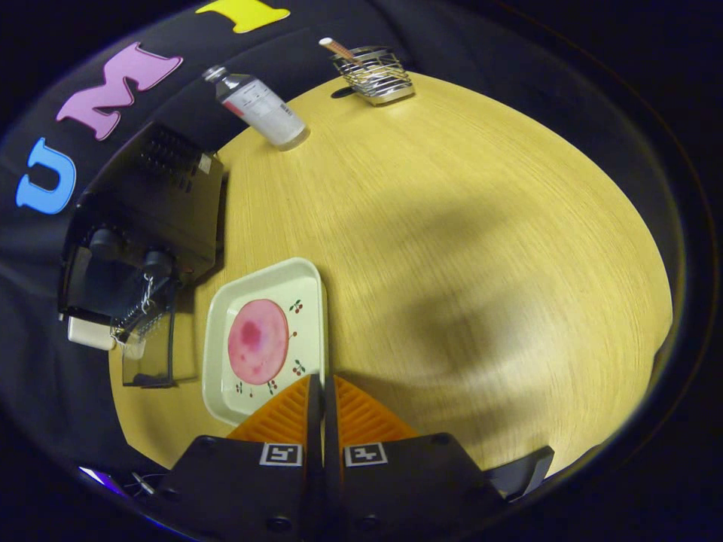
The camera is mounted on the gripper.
Comparing how far the surface at (277, 345) and the surface at (247, 252) are from the camera, the farther is the surface at (247, 252).
In this image, the depth of the tray at (224, 391) is roughly 18 cm.
The distance of the tray at (224, 391) from the surface at (193, 378) is about 8 cm.
Of the surface at (257, 116) and the surface at (404, 247), nearest the camera position is the surface at (404, 247).
The surface at (438, 393) lies at roughly 13 cm from the camera.
The distance from the camera to the surface at (193, 378) is 22 cm.
The Euclidean distance from the surface at (257, 116) to the surface at (404, 247) measures 27 cm.
